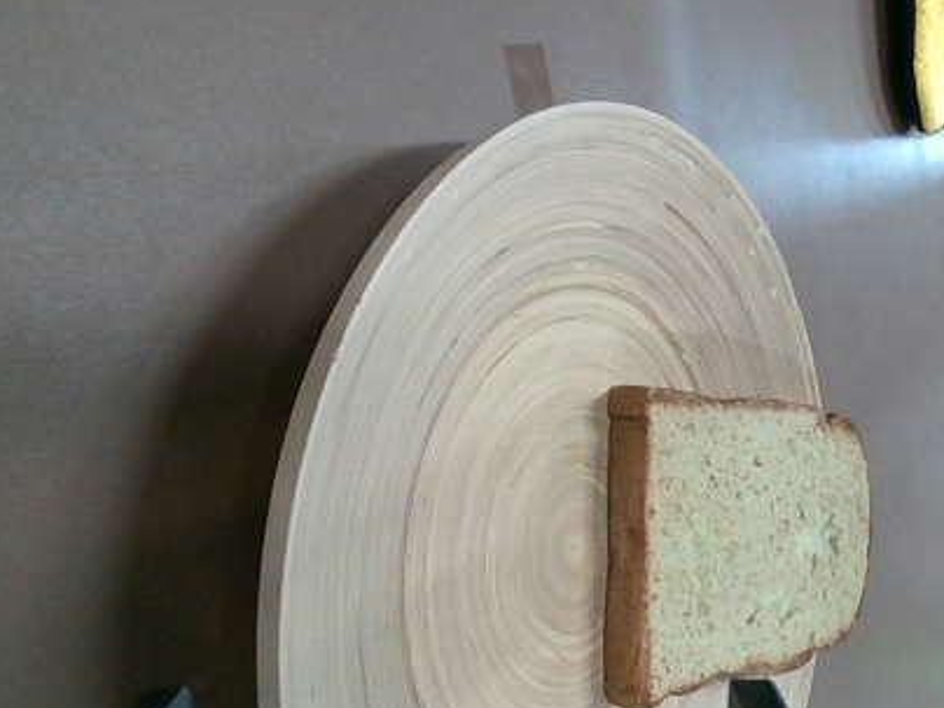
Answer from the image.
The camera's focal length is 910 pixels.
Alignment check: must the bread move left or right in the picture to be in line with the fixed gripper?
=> Left
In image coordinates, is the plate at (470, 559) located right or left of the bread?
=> Left
